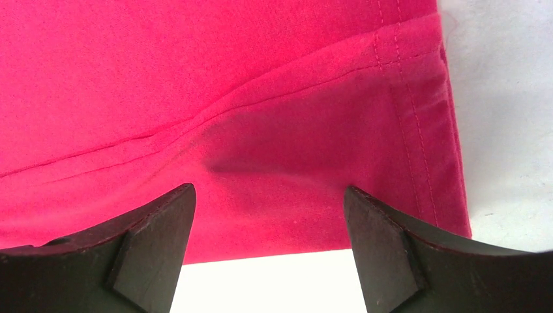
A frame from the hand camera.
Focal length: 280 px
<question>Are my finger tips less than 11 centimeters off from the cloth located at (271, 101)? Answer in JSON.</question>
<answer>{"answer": true}</answer>
